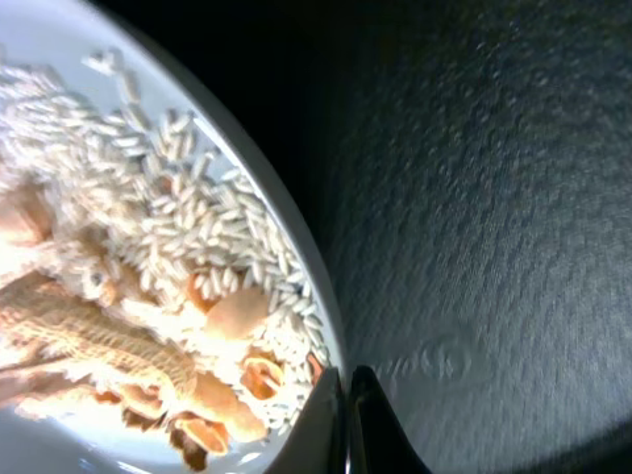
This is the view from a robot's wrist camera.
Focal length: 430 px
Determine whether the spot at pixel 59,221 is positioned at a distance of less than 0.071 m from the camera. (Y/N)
N

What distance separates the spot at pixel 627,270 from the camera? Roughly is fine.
~0.10 m

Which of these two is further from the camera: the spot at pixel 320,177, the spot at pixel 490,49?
The spot at pixel 320,177

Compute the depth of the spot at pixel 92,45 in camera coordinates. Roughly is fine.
~0.10 m

